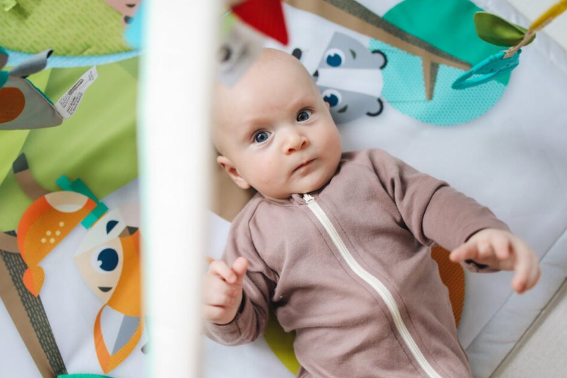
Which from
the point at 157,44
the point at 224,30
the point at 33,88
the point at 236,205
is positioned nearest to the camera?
the point at 157,44

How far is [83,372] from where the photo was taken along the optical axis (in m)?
0.77

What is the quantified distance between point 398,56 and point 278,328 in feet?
1.49

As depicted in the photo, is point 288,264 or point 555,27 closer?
point 288,264

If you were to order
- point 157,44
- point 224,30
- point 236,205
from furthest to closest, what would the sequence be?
point 236,205
point 224,30
point 157,44

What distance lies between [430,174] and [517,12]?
302mm

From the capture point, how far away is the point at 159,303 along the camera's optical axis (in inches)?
10.8

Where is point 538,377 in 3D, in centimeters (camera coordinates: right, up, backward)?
(36, -27, -79)

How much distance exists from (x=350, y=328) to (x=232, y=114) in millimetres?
300

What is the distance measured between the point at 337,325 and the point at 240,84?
32cm

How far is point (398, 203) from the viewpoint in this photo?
701mm

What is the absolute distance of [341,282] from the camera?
2.24ft

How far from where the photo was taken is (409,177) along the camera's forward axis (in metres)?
0.71

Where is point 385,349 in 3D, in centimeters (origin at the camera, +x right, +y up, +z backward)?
(12, -19, -67)

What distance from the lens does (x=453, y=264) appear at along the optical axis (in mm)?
798

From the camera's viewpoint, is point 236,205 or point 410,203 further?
point 236,205

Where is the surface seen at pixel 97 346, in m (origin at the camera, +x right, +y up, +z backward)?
(-0.26, -0.22, -0.77)

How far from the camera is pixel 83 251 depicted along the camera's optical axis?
79 cm

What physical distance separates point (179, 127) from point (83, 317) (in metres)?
0.61

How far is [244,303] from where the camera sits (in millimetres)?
676

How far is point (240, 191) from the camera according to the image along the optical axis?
0.82 metres

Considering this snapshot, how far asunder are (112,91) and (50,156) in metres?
0.14
